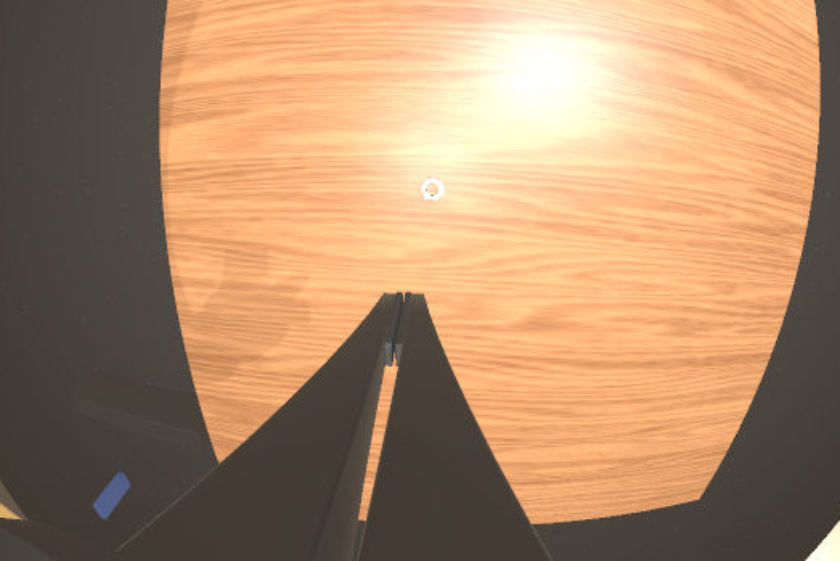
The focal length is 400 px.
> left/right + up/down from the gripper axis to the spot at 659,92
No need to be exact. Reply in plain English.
Adjust 244 mm to the right and 117 mm up.
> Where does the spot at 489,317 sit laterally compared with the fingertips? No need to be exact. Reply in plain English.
That's 67 mm to the right.
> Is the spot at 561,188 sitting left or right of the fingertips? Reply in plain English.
right
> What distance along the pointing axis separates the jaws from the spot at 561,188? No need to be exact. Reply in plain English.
Estimated 267 mm.
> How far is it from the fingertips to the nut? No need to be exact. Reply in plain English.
257 mm, roughly.
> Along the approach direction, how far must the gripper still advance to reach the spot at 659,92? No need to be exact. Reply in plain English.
That'd be 269 mm.
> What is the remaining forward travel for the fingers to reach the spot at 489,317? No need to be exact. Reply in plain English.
265 mm forward.
